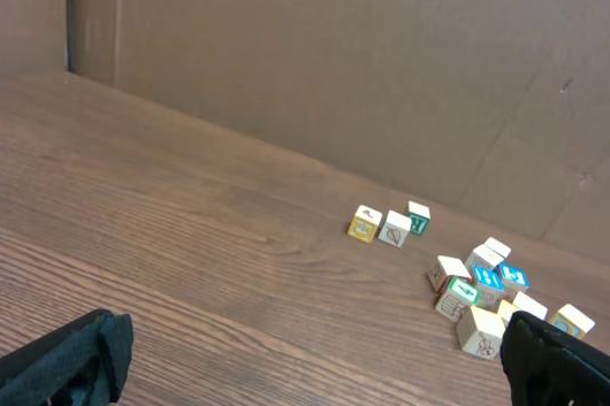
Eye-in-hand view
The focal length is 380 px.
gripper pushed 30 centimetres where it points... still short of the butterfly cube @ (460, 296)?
no
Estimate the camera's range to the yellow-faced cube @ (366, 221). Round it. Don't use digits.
forty-five centimetres
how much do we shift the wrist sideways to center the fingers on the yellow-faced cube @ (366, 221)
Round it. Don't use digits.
right eight centimetres
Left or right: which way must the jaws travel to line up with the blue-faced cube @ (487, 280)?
right
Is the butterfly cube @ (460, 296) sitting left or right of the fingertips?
right
